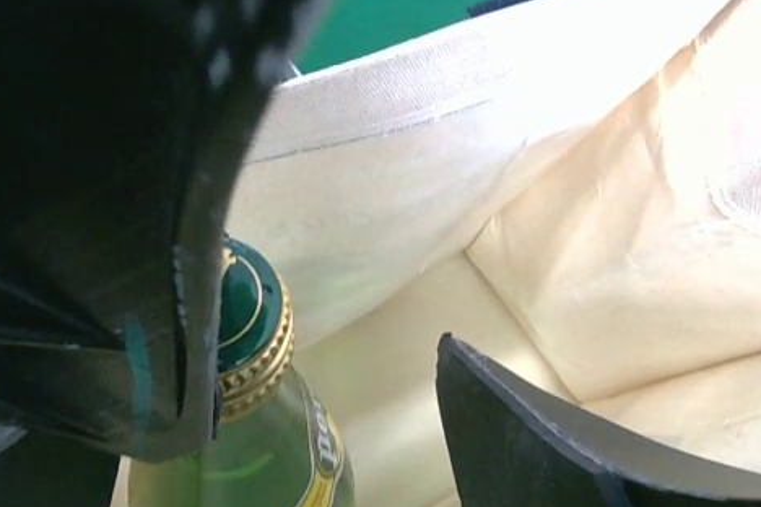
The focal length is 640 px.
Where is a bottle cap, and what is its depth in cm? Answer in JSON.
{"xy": [256, 324], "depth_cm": 9.8}
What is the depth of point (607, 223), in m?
0.253
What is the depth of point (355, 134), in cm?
17.8
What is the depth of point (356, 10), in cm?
41.9
